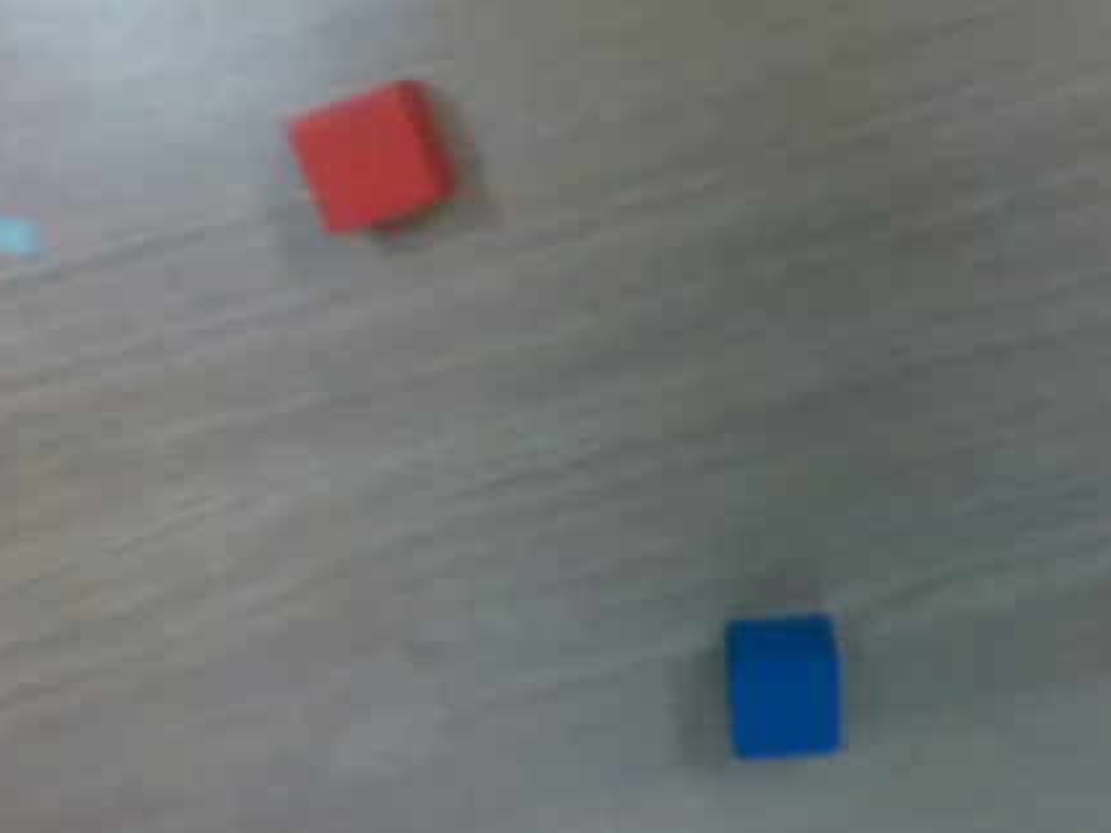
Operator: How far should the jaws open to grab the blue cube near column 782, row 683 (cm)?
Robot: 2.6 centimetres
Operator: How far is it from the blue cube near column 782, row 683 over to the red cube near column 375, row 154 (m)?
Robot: 0.144 metres
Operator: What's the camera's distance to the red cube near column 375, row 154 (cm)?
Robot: 33.1 centimetres
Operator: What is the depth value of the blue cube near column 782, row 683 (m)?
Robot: 0.359 metres
